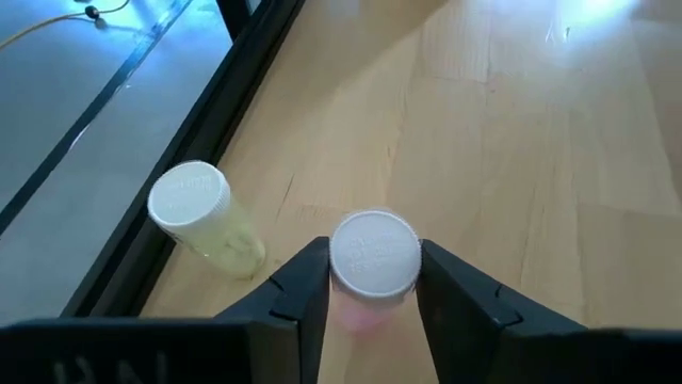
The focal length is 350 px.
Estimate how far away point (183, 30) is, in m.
1.796
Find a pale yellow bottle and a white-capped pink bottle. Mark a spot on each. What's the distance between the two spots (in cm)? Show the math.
Pale yellow bottle: pixel (203, 208), depth ≈ 11.5 cm
White-capped pink bottle: pixel (372, 256), depth ≈ 9.7 cm
Gap in the image plane ≈ 5.7 cm
Depth gap = 11.5 − 9.7 = 1.8 cm
Total distance = √(gap in the image plane² + depth gap²) = √(5.7² + 1.8²) = 6.0 cm
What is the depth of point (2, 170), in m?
1.396
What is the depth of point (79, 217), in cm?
121.1
